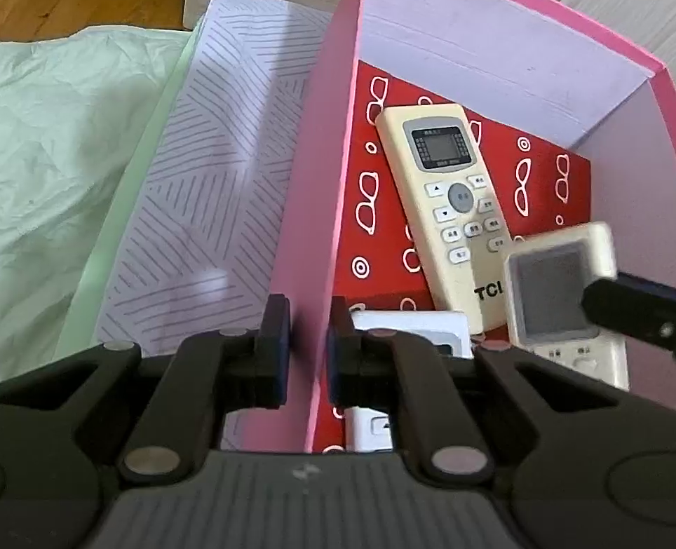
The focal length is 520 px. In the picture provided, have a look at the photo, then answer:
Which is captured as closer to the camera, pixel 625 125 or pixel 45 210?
pixel 625 125

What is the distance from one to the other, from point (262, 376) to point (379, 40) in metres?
0.233

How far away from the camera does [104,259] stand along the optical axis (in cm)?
23.0

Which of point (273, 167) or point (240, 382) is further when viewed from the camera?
point (273, 167)

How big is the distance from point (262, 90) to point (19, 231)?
0.405 m

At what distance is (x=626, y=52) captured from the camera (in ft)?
0.841

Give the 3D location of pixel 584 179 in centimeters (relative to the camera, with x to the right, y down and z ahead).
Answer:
(16.7, -5.8, 32.1)

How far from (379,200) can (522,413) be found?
0.614ft

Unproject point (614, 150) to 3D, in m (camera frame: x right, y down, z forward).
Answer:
(0.182, -0.074, 0.302)

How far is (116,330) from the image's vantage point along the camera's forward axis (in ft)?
0.675

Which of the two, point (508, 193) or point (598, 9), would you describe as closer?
point (508, 193)

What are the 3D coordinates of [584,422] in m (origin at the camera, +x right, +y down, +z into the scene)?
(0.036, 0.023, 0.069)

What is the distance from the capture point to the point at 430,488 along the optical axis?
0.060 m

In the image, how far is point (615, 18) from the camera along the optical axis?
0.555 m

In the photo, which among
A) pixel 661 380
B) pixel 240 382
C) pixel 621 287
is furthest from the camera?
pixel 661 380

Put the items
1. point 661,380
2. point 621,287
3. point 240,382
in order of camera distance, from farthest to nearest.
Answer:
point 661,380 → point 621,287 → point 240,382

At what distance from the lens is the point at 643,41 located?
575 millimetres

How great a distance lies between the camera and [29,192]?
0.530m

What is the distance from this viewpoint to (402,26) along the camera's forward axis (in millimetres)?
262

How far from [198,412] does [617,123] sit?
1.068 ft

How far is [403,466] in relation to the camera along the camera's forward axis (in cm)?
6.5

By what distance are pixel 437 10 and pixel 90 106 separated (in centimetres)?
50.1
